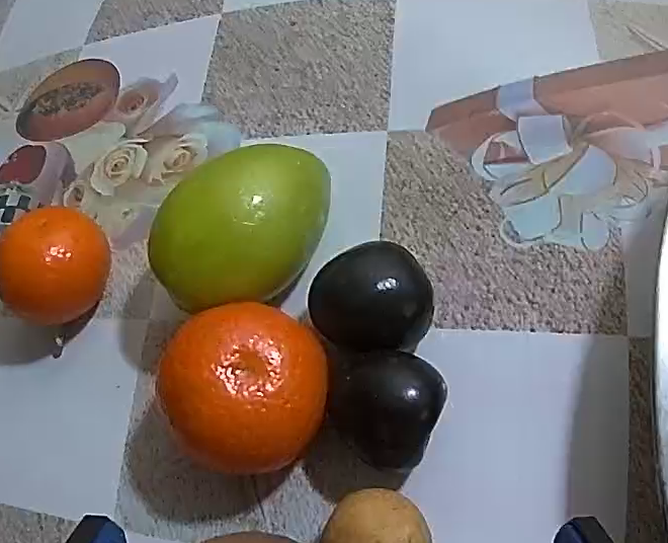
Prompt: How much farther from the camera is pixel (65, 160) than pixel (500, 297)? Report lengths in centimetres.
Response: 6.1 centimeters

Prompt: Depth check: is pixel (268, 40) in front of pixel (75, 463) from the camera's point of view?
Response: No

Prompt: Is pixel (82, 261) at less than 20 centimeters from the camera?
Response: Yes

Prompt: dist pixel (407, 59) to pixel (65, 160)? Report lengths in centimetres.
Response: 12.9 centimeters

